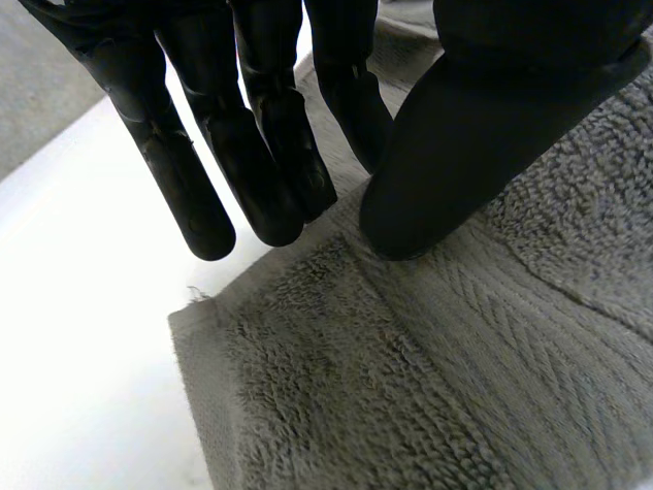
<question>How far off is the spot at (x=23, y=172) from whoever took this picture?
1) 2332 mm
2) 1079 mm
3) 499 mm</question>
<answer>3</answer>
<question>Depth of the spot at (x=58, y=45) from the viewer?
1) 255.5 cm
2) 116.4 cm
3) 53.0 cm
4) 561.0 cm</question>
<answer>3</answer>
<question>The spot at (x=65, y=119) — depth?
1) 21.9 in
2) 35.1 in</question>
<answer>1</answer>
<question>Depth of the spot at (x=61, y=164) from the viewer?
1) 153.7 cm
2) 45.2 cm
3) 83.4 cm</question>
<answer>2</answer>
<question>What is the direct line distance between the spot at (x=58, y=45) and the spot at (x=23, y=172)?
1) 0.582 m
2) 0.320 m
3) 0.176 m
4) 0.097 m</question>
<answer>3</answer>
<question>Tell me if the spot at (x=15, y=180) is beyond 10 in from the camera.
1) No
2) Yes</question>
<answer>2</answer>
